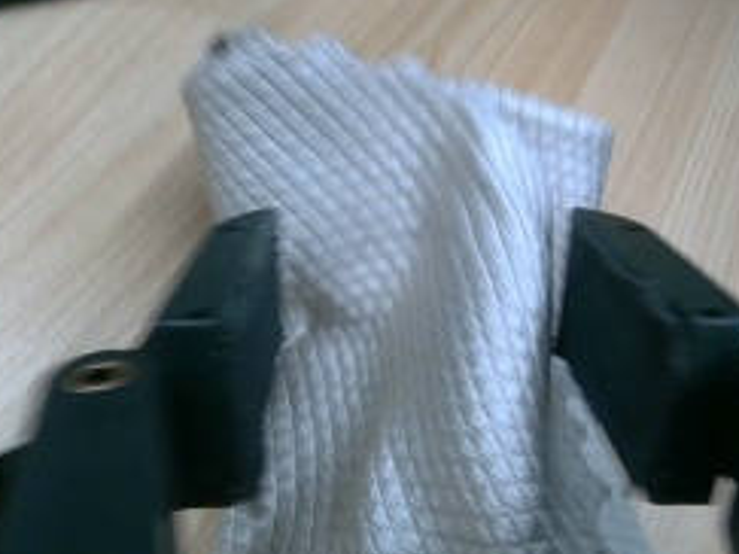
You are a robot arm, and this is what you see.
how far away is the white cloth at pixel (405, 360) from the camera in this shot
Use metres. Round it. 0.09 m.
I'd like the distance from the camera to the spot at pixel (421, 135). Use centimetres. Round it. About 10 cm from the camera.
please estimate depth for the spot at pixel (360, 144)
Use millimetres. That's 103 mm.
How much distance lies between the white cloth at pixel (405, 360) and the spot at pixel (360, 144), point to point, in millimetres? 34 mm or so.
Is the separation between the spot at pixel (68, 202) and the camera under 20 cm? yes
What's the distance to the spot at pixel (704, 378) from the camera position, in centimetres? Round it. 7 cm, roughly.
